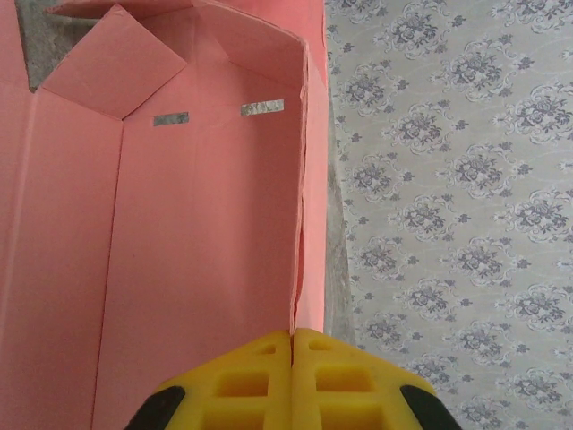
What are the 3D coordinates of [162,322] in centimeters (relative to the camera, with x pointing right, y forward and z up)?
(-5.0, 14.0, -4.3)

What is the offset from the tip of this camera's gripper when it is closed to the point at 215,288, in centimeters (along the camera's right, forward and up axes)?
(-2.9, 4.0, 0.7)

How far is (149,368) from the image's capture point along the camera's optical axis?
5.48 inches

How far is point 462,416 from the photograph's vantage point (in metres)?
0.502

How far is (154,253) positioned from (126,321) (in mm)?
31

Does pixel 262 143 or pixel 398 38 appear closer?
pixel 262 143

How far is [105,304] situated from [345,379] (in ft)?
0.400

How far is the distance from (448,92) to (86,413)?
451mm

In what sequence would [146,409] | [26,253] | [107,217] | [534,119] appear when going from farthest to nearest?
[534,119] > [107,217] > [26,253] > [146,409]

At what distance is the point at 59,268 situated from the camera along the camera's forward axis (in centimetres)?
13.5

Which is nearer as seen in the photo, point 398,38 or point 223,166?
point 223,166

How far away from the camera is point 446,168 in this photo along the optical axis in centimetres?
43.8

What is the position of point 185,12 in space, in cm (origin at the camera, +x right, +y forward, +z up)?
(-4.1, 14.0, 8.2)

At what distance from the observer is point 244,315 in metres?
0.129

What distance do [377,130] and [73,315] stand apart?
411 millimetres

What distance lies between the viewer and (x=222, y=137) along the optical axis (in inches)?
5.43

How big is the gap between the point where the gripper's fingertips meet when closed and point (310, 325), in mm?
9

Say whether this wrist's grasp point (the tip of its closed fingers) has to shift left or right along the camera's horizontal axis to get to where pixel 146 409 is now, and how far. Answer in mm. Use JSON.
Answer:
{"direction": "left", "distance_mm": 25}

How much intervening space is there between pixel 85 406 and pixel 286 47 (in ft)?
0.525

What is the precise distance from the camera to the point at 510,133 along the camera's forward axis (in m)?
0.400

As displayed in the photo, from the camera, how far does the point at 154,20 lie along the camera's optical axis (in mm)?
146

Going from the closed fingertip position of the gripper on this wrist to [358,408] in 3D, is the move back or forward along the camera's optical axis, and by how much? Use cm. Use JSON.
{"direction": "back", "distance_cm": 3.5}

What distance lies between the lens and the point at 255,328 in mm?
127

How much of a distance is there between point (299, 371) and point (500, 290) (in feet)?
1.532

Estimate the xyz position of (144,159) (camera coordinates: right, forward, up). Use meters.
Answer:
(-0.062, 0.152, 0.024)

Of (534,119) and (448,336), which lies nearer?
(534,119)

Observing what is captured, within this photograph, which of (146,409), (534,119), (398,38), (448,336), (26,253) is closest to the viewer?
(146,409)
